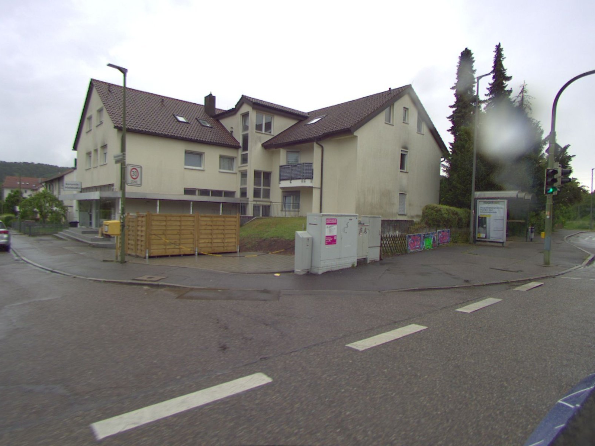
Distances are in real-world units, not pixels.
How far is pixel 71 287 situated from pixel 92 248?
1120 centimetres

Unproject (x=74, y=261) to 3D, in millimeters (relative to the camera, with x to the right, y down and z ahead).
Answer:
(-7864, 1308, 12561)

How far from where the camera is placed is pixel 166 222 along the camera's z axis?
12.9 m

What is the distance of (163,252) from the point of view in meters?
12.9

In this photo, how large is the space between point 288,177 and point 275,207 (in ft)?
12.4

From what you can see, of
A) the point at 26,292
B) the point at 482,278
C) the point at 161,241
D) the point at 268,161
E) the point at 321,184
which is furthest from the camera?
the point at 268,161

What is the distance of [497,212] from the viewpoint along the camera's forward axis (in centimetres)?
1898

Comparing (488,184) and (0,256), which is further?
(488,184)

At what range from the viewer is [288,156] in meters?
24.8

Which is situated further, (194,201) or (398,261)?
(194,201)

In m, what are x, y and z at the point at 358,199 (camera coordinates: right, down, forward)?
(3.46, -1.29, 21.45)

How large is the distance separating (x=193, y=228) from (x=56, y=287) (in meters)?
5.98

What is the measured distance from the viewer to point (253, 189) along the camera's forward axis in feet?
96.8

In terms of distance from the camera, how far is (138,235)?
1300 cm

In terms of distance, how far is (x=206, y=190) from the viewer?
25.4 metres

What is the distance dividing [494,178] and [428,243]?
10339 millimetres

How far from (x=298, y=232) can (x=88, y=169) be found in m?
22.5

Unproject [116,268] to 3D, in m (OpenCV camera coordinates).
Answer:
(-5.32, 1.30, 10.54)

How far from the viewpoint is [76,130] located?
27714mm

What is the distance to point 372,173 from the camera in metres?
22.2

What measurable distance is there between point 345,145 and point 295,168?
333cm

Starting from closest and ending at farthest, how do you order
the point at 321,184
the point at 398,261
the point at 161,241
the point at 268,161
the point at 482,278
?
the point at 482,278, the point at 398,261, the point at 161,241, the point at 321,184, the point at 268,161

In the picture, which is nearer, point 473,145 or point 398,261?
point 398,261
